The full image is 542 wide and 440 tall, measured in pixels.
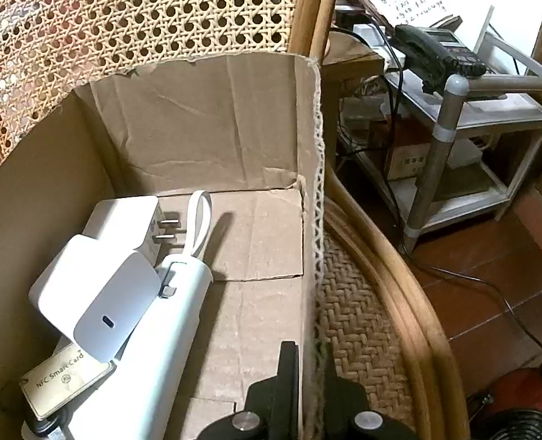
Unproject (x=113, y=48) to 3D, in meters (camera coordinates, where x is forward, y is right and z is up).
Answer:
(0.242, -0.132, 0.145)

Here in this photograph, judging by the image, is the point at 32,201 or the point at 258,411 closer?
the point at 258,411

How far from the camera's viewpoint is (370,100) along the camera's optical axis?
2.450ft

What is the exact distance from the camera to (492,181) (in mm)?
745

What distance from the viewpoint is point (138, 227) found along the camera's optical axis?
0.679 ft

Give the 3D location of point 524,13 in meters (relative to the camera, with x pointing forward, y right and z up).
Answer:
(0.516, 0.539, 0.493)

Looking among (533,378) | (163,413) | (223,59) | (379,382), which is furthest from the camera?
(533,378)

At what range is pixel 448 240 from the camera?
747mm

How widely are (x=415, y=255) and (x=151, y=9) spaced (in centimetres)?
70.1

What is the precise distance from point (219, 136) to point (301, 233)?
0.275 feet

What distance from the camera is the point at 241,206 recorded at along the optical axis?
0.243 metres

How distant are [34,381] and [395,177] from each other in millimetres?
764

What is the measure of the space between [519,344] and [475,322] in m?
0.120

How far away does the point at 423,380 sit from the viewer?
0.155 meters

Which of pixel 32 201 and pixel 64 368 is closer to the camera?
pixel 64 368

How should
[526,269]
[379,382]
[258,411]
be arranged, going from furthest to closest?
[526,269]
[379,382]
[258,411]

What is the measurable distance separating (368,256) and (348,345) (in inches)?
2.33

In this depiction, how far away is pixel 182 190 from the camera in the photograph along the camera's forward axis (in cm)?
25.4

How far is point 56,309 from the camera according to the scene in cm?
14.1

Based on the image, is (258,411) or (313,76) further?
(313,76)

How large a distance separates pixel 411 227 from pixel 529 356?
0.395 metres

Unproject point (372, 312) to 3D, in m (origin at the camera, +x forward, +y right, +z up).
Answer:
(0.187, 0.058, -0.052)

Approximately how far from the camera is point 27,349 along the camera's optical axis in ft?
0.501
